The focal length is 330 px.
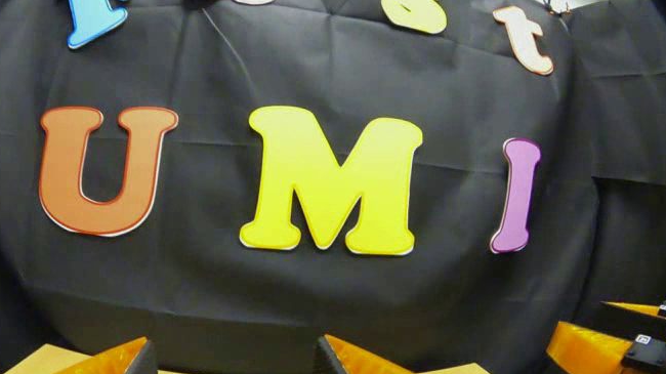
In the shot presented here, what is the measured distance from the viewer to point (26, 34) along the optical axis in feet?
1.435

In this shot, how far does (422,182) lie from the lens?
68.9 cm

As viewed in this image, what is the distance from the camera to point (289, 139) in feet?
2.027

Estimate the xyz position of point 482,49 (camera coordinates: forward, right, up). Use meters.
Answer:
(0.764, 0.434, 0.419)

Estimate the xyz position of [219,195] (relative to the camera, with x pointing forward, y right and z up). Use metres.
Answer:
(0.579, -0.208, -0.016)

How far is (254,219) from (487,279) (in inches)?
23.34

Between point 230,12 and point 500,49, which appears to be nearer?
point 230,12

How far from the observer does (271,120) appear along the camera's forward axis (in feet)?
2.006

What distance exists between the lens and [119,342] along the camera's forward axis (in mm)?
496

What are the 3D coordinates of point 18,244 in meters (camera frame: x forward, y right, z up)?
(0.438, -0.642, -0.129)

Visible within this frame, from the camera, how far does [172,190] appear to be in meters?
0.556

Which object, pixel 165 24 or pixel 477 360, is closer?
pixel 165 24

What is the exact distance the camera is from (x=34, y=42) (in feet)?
1.491

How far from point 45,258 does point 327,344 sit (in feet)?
2.175

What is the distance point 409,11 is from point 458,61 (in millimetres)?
187

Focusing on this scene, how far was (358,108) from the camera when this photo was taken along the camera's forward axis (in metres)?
0.657

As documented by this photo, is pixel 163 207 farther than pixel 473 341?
No

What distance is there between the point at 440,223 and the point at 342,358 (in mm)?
620

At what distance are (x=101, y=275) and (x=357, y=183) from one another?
0.546m

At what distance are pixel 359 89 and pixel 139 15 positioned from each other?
20.51 inches

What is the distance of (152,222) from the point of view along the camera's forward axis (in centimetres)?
53.8
